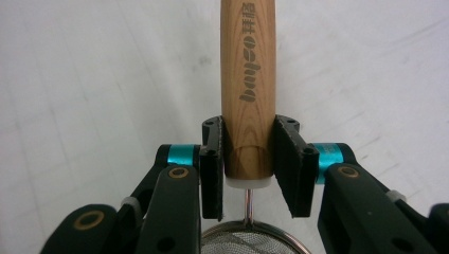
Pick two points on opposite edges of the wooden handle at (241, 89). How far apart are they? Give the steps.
Physical size ≈ 2.3 cm
Endpoints: (221, 89), (274, 89)
Apparent size = 274 − 221 = 53 px
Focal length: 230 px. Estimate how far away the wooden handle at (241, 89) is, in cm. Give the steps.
Distance from the camera = focal length × physical size ÷ apparent size = 230 × 2.3 ÷ 53 = 10.0 cm
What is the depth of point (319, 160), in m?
0.08
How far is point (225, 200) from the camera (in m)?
0.14
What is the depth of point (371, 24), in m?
0.18
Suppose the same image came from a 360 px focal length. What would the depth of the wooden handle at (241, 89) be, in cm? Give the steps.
Distance from the camera = focal length × physical size ÷ apparent size = 360 × 2.3 ÷ 53 = 15.6 cm
